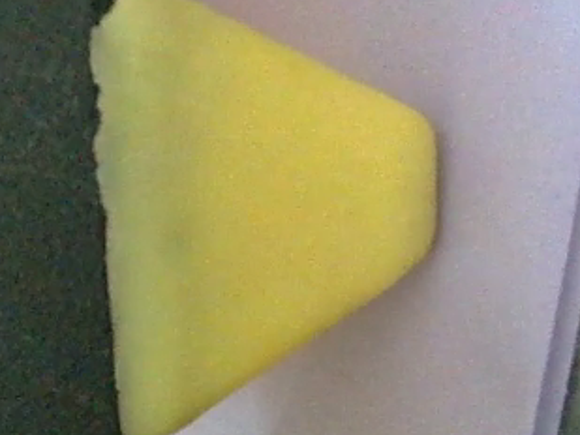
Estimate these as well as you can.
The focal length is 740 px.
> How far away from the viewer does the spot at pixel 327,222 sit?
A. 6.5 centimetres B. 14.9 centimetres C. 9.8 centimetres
A.
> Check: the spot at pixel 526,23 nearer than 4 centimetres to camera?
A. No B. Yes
A.
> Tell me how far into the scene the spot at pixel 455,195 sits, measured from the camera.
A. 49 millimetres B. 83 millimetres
B.
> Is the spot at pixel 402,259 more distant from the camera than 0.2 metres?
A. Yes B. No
B.
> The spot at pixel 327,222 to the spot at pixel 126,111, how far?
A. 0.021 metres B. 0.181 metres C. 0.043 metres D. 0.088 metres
A.
